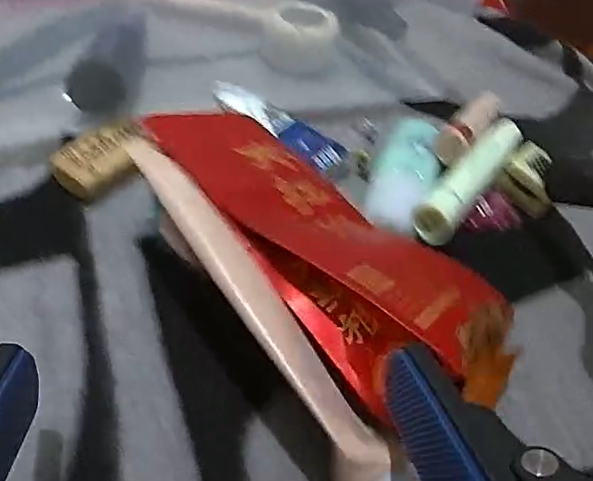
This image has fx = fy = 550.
By my estimate, the point at 178,65 is 0.208 metres from the camera.
Of the point at 568,212 and the point at 281,157, the camera is farther from the point at 568,212.
The point at 93,362 is at a depth of 0.147 metres.
Measured from the camera, the point at 422,394 is 0.098 metres away.
From where the picture was taken, the point at 338,330 is about 0.133 metres away.
The z-distance from the camera to the point at 306,304 is 0.136 metres.
